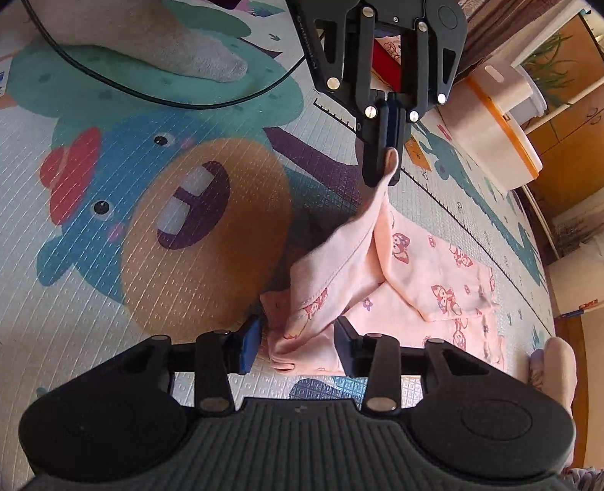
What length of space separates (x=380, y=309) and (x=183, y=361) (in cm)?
16.7

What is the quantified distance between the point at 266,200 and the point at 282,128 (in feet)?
0.321

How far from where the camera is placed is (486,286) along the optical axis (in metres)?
0.354

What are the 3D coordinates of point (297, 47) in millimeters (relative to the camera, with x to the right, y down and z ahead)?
(-6, -336, 398)

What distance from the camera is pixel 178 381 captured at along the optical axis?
0.126 m

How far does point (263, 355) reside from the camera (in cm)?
16.1

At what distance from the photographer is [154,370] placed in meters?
0.062

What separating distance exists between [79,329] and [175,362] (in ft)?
0.272

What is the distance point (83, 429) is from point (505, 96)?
87.8 centimetres

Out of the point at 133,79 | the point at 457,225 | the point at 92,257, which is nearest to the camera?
the point at 92,257

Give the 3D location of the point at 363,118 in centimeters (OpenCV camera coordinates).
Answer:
(3.6, -7.4, 15.2)

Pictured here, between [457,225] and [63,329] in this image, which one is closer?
[63,329]

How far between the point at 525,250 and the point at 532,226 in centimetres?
66.1

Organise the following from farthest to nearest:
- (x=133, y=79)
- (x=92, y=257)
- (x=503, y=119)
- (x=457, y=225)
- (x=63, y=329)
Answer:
1. (x=503, y=119)
2. (x=457, y=225)
3. (x=133, y=79)
4. (x=92, y=257)
5. (x=63, y=329)

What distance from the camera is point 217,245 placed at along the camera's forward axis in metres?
0.177

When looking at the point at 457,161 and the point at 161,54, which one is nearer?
the point at 161,54

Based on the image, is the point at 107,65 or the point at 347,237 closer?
the point at 347,237

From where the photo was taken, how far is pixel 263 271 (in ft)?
0.615

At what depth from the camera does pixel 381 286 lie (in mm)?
230

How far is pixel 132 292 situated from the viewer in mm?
136

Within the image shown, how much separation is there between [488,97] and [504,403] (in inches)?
32.17

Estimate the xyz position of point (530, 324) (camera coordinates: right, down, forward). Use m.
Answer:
(0.531, 0.176, 0.481)

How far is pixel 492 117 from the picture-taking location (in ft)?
1.904
